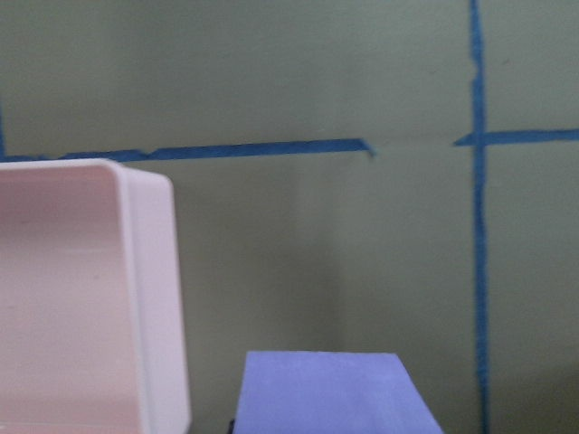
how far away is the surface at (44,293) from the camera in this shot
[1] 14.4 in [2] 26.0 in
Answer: 1
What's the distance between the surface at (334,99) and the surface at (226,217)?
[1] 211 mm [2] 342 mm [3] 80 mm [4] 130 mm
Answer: 4
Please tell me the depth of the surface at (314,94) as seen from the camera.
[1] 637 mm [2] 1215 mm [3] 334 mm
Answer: 3
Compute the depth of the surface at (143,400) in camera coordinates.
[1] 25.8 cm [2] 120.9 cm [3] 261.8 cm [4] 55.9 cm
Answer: 1
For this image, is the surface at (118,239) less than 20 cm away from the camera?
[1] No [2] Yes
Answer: 1
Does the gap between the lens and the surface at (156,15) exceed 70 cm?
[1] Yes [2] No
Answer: 2
